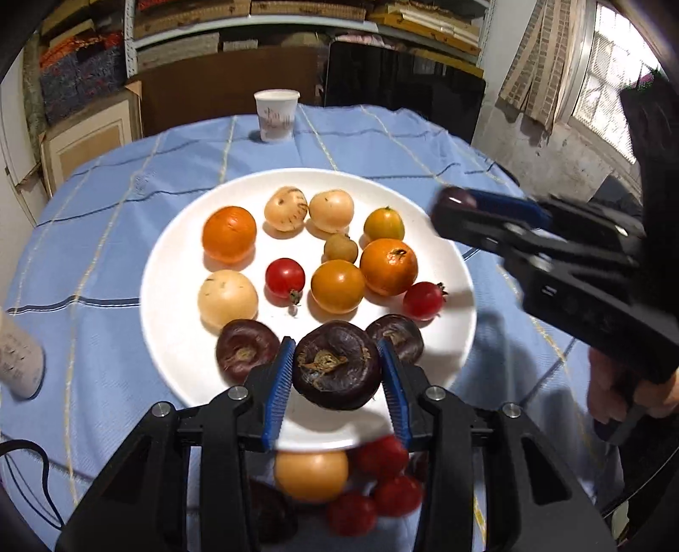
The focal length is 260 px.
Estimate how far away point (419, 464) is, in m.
0.118
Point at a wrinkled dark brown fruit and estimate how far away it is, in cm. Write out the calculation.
Location: (404, 334)
Edge pixels: (377, 318), (422, 352)
Size in the image = √((422 - 377)² + (352 - 318)²) = 56 px
True size ≈ 3.7 cm
Depth = focal length × true size / size in the image = 260 × 3.7 / 56 = 17.2 cm
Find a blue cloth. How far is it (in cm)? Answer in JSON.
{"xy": [159, 179], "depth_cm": 29.3}
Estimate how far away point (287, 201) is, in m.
0.216
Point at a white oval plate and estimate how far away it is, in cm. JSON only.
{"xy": [180, 345], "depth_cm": 14.3}
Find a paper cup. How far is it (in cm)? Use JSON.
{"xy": [276, 106], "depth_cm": 32.6}
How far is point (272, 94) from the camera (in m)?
0.331
